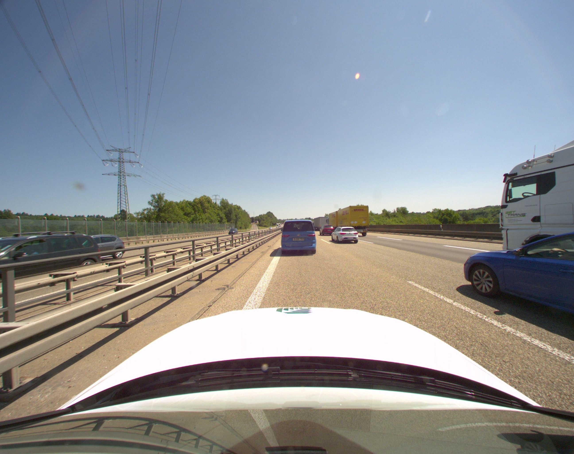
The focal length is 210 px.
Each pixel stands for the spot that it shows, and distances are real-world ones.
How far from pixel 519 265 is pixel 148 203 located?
92.5 meters

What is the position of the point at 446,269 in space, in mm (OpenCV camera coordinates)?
(5150, 1440, 7100)

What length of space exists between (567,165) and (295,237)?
9067mm

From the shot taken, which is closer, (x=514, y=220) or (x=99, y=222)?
(x=514, y=220)

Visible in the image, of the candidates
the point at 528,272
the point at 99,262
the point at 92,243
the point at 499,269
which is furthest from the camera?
the point at 92,243

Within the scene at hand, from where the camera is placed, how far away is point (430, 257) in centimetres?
977

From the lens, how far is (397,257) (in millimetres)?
10028

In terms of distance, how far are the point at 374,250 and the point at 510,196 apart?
21.6 feet

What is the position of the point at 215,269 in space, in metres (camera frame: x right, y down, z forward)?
(-2.57, 1.45, 7.26)

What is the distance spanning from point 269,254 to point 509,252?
9310mm

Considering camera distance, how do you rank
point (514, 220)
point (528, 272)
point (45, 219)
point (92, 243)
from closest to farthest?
point (528, 272) < point (514, 220) < point (92, 243) < point (45, 219)

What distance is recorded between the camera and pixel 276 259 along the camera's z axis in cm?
980

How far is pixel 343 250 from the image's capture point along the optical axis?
42.0 ft

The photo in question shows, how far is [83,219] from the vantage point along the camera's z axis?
25.1 m

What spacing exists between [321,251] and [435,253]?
227 inches

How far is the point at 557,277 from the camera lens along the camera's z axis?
3.27m

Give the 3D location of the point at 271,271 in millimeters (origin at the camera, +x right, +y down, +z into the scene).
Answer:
(-641, 1509, 7170)

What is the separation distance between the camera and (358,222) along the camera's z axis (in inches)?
1113

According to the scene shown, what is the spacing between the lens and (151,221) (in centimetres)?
7637

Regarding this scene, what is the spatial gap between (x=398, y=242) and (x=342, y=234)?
4771 mm

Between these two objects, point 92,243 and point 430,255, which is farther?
point 430,255

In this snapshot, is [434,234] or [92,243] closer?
[92,243]

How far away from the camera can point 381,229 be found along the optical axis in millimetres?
37185
